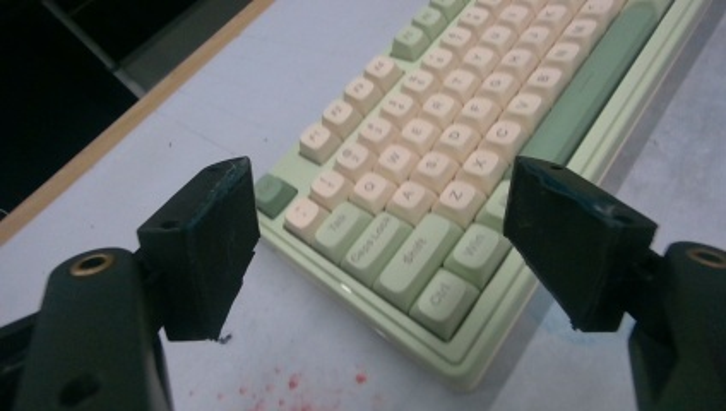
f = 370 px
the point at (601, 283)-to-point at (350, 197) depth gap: 10.2 cm.
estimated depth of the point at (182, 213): 7.7 cm.
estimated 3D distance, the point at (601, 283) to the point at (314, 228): 12.1 cm.
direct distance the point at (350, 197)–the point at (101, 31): 158.3 cm.
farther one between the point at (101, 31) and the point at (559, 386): The point at (101, 31).
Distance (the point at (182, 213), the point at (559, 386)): 13.7 cm.
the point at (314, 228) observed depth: 17.3 cm.
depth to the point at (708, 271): 6.6 cm.
